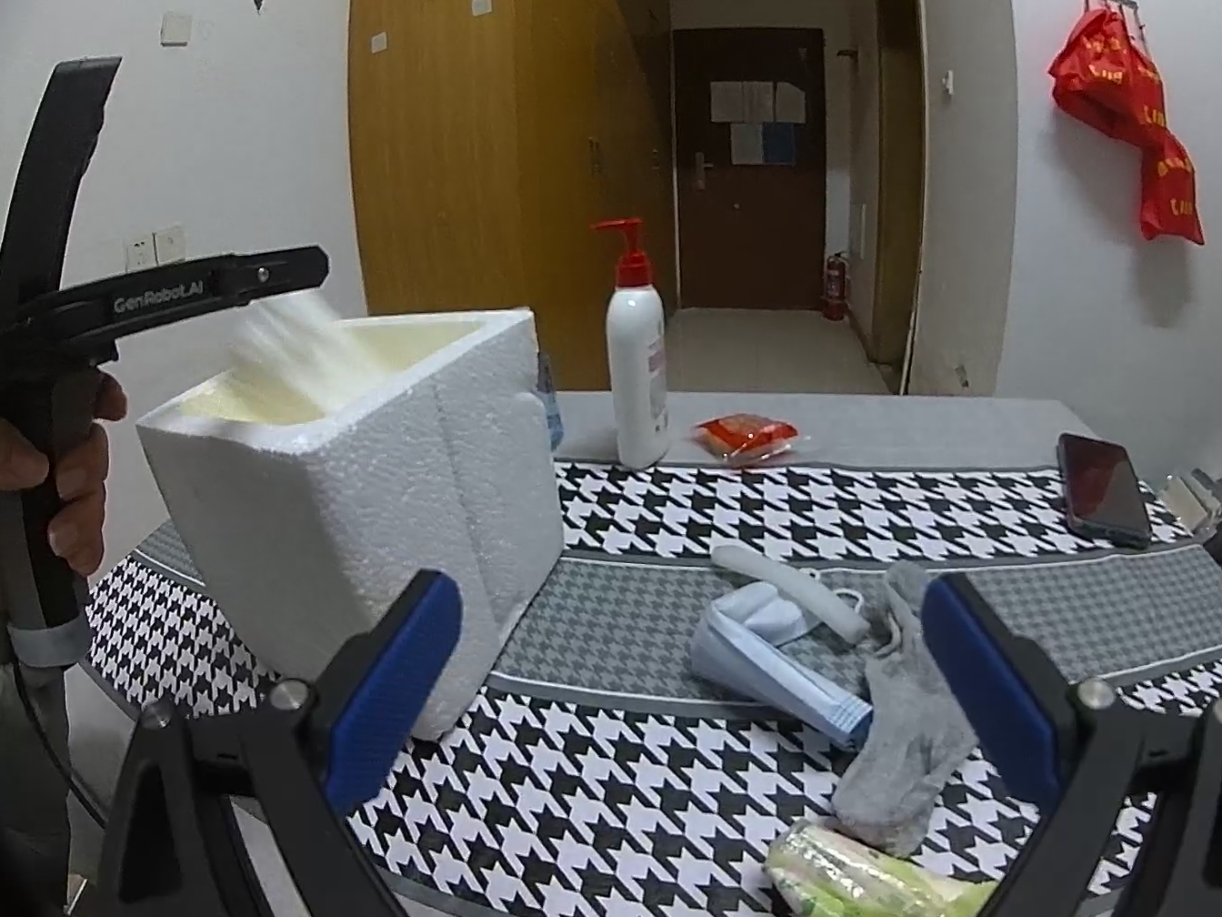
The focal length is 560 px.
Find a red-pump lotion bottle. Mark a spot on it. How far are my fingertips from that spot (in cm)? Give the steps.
Where the fingertips would meet: pixel (694, 568), depth: about 12.9 cm
Red-pump lotion bottle: pixel (640, 360), depth: about 42.5 cm
Forward = object depth - fingertip depth = 42.5 - 12.9 = 29.6 cm
Right of the fingertips: about -3.9 cm
Down from the fingertips: about -7.8 cm
Straight-line distance = sqrt(forward^2 + right^2 + down^2) = sqrt(29.6^2 + (-3.9)^2 + (-7.8)^2) = 30.9 cm
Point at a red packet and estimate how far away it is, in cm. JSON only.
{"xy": [746, 438], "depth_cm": 45.9}
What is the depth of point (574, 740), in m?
0.225
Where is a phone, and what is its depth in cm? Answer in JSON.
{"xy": [1101, 489], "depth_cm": 36.6}
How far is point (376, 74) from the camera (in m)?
1.232
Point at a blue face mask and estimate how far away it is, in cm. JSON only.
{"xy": [772, 660], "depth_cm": 22.2}
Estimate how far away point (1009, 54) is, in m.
0.985
